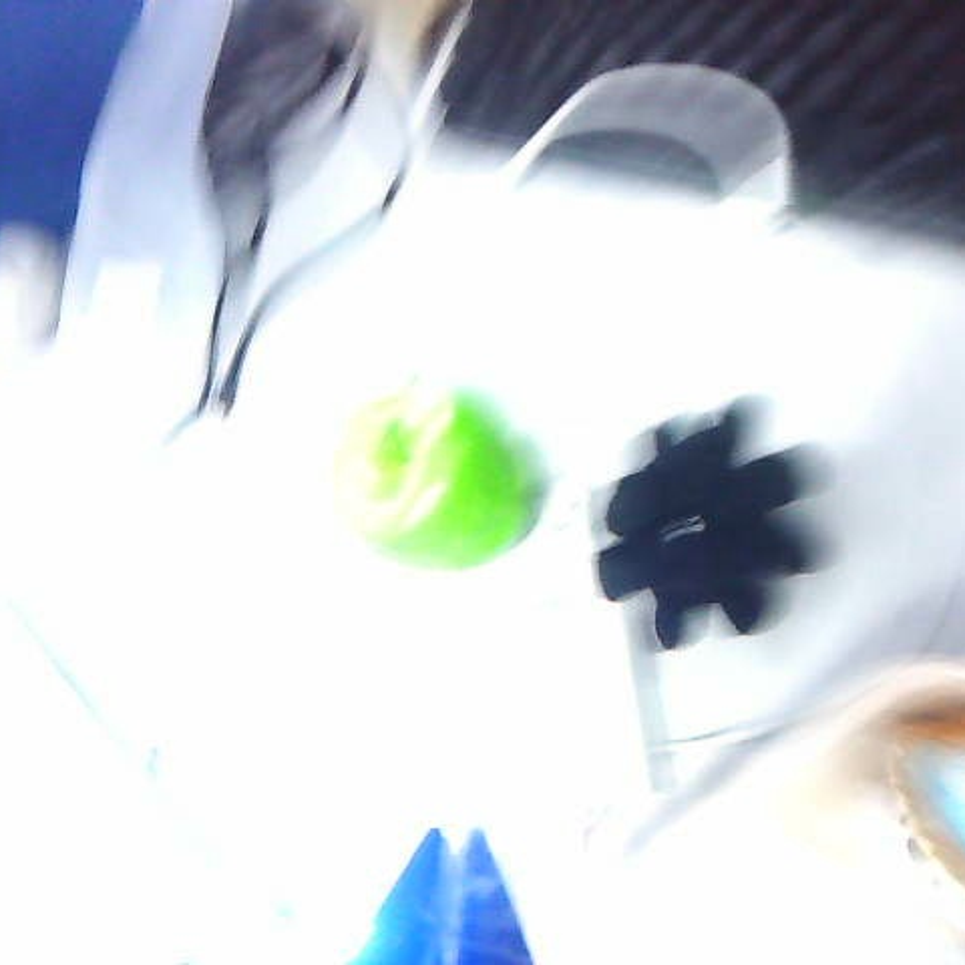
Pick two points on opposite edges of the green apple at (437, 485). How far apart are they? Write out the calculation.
Actual size ≈ 6.5 cm
Endpoints: (433, 565), (443, 392)
Size in pixels = √((443 - 433)² + (565 - 392)²) = 173 px
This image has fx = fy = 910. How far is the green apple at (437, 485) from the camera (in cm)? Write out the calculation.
Depth = focal length × actual size / size in pixels = 910 × 6.5 / 173 = 34.2 cm
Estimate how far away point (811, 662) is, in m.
0.318
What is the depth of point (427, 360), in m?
0.429
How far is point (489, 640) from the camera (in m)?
0.376
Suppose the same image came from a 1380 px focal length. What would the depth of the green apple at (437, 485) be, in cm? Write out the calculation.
Depth = focal length × actual size / size in pixels = 1380 × 6.5 / 173 = 51.8 cm
